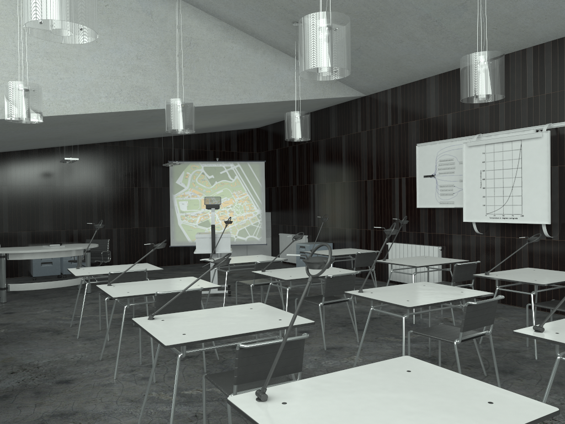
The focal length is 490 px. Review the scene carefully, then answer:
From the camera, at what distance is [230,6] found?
6846 millimetres

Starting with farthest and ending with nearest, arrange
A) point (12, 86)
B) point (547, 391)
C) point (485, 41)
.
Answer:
point (485, 41)
point (12, 86)
point (547, 391)

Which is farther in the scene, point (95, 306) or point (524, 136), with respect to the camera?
point (95, 306)

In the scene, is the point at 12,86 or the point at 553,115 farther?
the point at 553,115

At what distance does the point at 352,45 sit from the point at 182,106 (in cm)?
281

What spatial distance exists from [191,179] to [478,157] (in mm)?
5926

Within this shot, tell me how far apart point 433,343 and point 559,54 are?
12.3ft

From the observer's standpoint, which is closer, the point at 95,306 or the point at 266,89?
the point at 95,306

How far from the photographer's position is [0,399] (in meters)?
3.45

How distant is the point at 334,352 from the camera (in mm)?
4448

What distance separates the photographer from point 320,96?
816 centimetres

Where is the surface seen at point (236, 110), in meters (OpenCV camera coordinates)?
(-0.77, -1.68, 8.14)

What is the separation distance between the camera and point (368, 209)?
8632mm

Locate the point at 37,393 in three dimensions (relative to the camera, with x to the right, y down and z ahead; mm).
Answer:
(-1778, 1321, 3555)

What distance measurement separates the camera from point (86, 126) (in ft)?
24.4

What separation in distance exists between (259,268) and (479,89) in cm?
299

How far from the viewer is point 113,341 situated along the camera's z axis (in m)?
4.89

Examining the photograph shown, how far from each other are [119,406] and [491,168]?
16.9 feet

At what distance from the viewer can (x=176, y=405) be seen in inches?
131

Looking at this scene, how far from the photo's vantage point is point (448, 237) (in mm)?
7157

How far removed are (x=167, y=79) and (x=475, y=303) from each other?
17.2ft

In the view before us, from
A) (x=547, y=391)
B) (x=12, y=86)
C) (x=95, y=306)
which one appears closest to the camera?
(x=547, y=391)

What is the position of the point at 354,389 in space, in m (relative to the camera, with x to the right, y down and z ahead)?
(0.27, 0.67, 1.84)
